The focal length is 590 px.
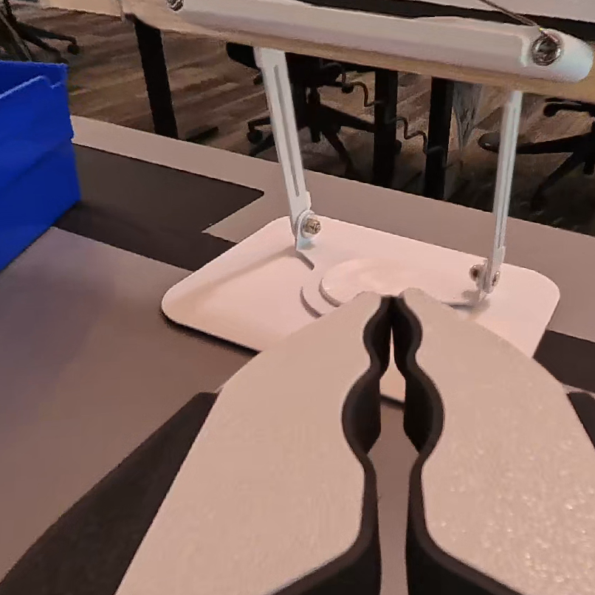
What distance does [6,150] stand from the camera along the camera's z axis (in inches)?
16.79

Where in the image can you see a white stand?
(359, 281)

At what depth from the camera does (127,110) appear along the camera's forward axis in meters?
3.254

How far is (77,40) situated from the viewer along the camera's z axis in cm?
472.2

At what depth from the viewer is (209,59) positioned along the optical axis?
165.11 inches

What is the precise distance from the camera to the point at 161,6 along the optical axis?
351 millimetres

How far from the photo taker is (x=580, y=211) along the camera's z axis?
2.074 m
